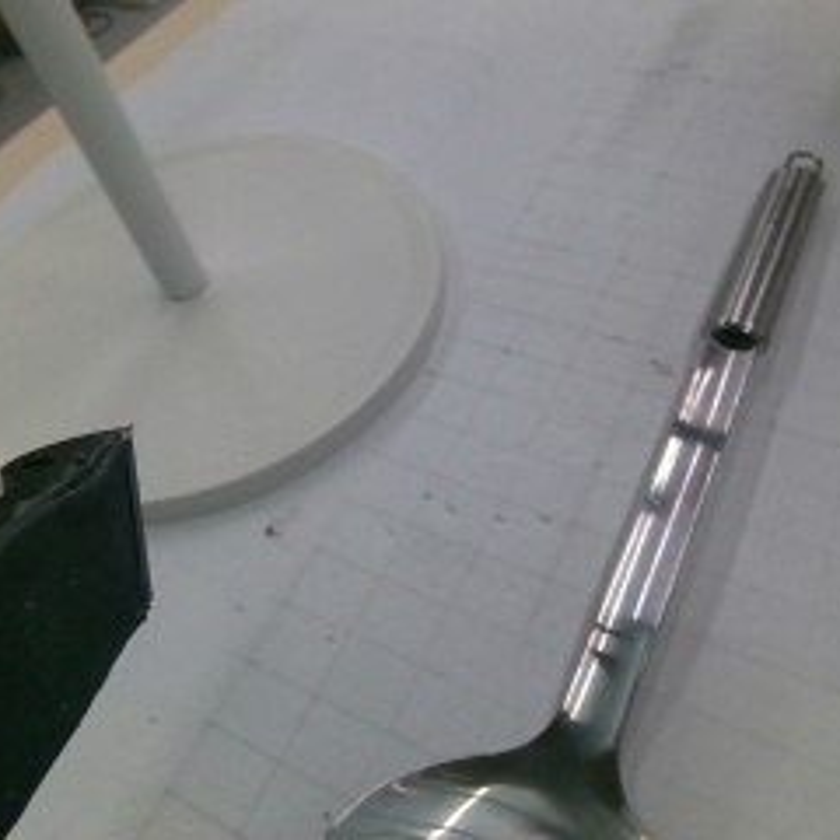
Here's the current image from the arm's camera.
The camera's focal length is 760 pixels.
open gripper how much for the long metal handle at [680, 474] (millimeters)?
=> ~20 millimeters
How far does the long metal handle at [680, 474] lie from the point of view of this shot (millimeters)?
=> ~243 millimeters
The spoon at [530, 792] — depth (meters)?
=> ~0.190 meters
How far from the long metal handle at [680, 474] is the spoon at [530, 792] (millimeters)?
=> ~108 millimeters
